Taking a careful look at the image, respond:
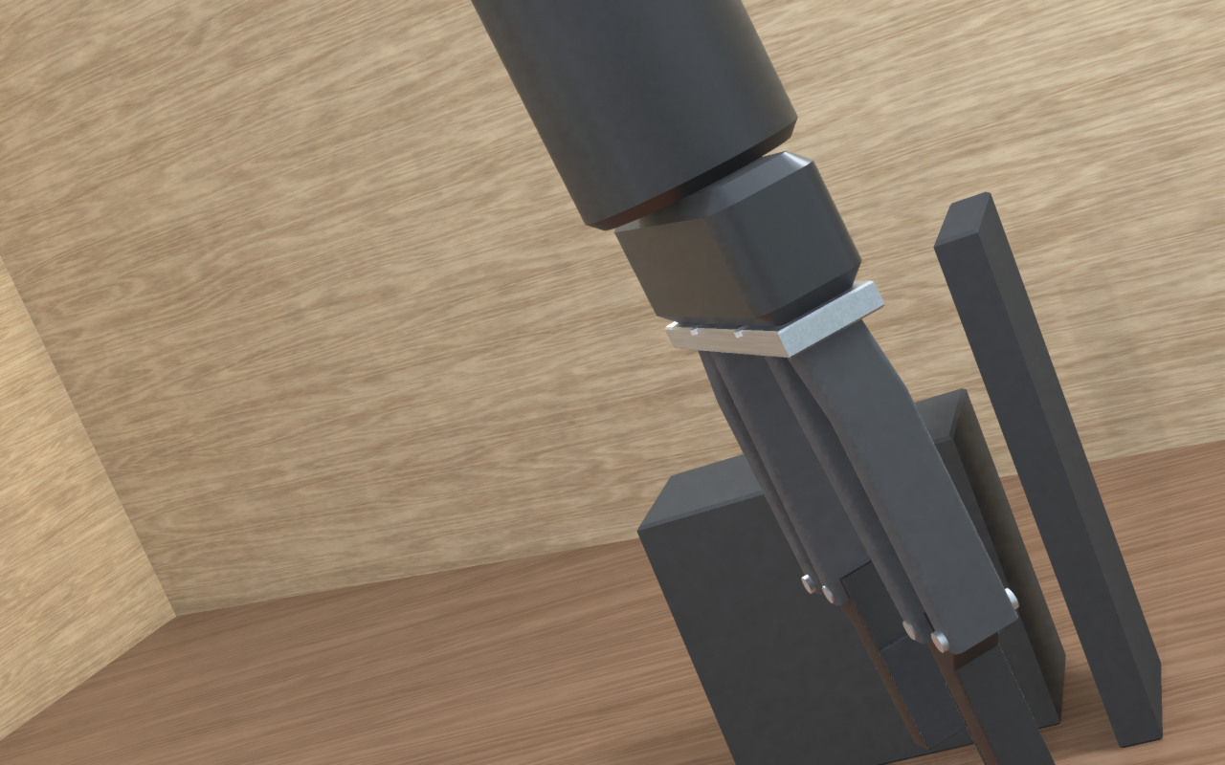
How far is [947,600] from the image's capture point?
37.5 cm

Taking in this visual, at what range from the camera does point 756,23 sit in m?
2.896

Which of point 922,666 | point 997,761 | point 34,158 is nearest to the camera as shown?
point 997,761

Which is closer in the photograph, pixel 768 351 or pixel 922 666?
pixel 768 351

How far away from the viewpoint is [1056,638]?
227.2 cm

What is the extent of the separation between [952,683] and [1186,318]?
2457mm

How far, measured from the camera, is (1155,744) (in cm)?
202.0

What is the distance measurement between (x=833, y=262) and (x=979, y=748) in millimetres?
115

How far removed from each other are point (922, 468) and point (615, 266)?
2860mm

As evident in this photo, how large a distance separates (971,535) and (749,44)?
112 mm

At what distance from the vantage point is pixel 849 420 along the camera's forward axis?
0.369m

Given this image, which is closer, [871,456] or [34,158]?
[871,456]

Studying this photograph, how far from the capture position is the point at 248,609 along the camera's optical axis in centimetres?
407.0

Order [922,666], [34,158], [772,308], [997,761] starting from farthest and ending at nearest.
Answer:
[34,158] → [922,666] → [997,761] → [772,308]

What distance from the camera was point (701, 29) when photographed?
0.379 metres

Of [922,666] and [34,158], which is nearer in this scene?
[922,666]

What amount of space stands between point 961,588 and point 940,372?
2.638 m

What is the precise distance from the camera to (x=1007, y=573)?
2.117 metres

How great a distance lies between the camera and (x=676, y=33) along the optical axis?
14.82 inches

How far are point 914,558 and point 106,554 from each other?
3978 millimetres

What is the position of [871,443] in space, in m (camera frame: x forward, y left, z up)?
(0.370, -0.052, -0.012)

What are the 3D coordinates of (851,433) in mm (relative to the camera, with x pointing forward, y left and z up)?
(369, -47, -10)

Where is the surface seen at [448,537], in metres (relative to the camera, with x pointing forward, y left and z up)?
(3.706, 0.328, -0.311)
